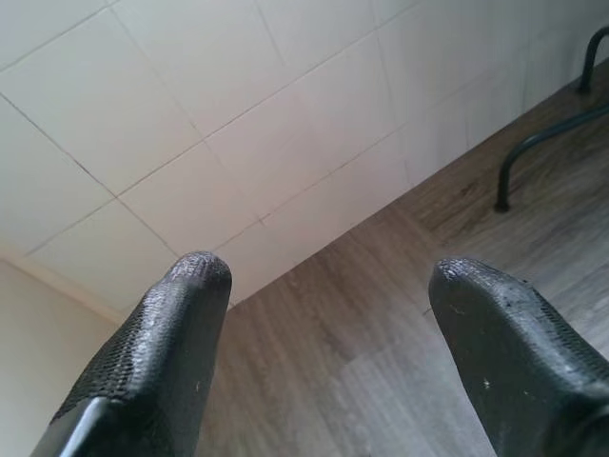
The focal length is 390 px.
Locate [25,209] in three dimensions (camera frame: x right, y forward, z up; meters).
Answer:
(-0.500, 0.681, 0.032)

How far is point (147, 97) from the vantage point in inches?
25.81

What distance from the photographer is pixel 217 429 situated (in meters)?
0.883

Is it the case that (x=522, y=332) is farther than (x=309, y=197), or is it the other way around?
(x=309, y=197)

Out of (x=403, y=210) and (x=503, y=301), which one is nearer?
(x=503, y=301)

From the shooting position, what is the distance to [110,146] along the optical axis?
0.679 m

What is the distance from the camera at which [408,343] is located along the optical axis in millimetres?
835

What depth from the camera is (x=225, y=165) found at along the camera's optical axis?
798 millimetres

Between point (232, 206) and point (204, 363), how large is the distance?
0.803 meters

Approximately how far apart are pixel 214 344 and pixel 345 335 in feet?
2.774

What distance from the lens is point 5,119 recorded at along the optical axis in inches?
23.07

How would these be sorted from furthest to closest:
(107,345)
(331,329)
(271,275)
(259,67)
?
1. (271,275)
2. (331,329)
3. (259,67)
4. (107,345)

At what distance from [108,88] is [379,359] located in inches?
28.74

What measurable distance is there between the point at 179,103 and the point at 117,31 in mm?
142

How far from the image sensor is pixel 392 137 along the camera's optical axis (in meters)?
0.942

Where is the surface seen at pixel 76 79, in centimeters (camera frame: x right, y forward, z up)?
(-35.7, 59.4, 23.0)

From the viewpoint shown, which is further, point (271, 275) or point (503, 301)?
point (271, 275)

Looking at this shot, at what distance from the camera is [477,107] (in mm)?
1001

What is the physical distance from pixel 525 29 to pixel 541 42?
83mm

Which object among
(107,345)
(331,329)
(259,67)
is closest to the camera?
(107,345)

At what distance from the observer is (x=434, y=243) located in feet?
3.129

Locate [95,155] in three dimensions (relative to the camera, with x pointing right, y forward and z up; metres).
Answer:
(-0.372, 0.676, 0.127)

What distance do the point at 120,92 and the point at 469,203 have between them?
817 mm
